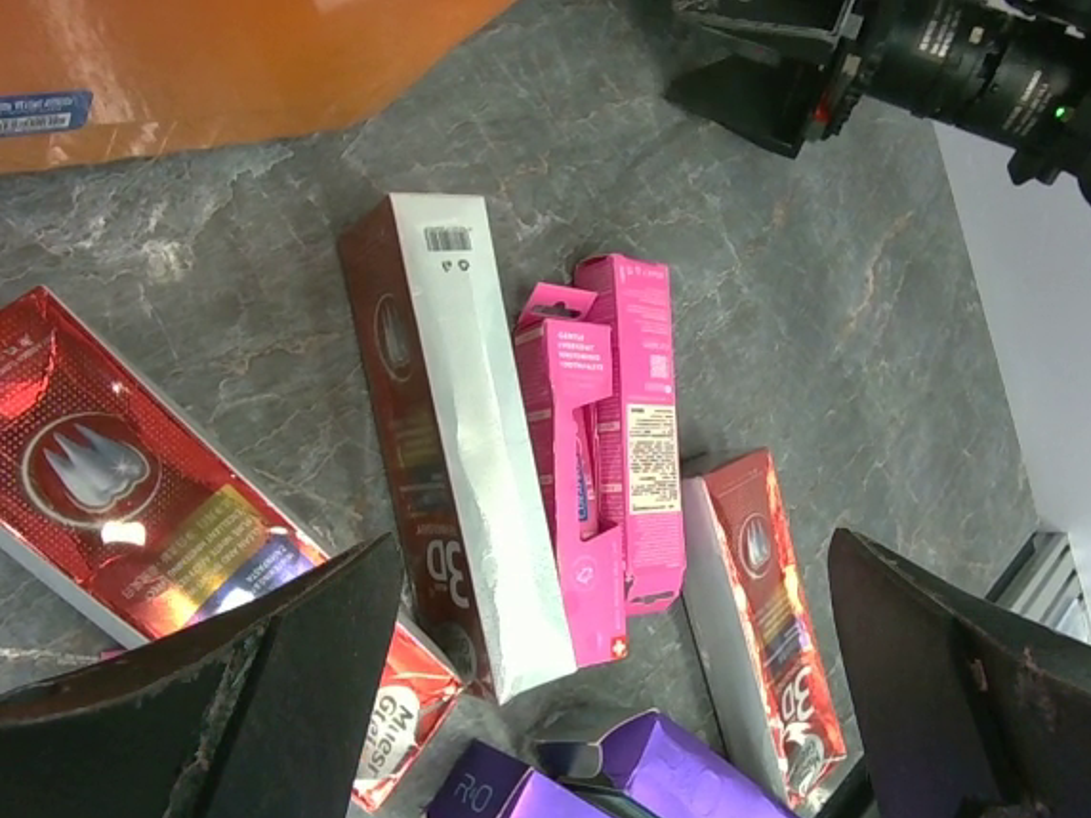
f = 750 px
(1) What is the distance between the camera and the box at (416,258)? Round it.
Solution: 0.27 m.
